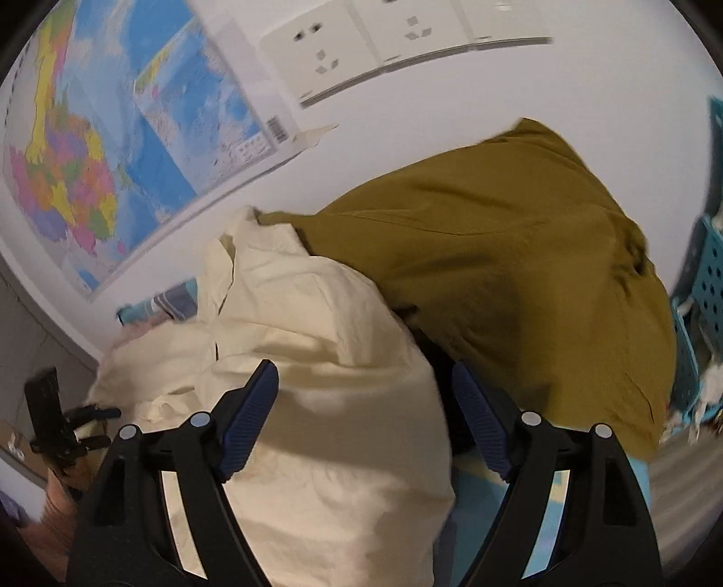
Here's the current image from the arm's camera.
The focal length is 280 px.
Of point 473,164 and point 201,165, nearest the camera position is point 473,164.
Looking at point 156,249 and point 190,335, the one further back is point 156,249.
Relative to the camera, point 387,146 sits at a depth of 240 mm.
